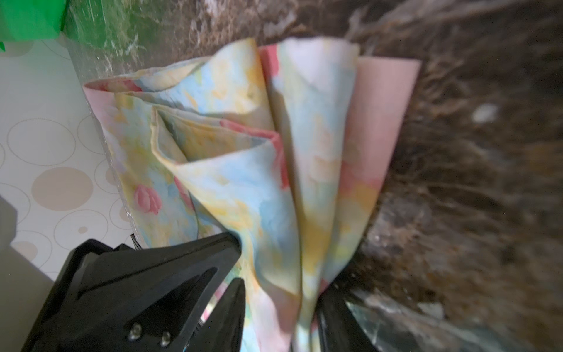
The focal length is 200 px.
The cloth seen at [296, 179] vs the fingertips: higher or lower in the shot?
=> higher
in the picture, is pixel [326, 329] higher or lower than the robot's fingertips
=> lower
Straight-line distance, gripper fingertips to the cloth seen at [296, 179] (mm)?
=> 55 mm
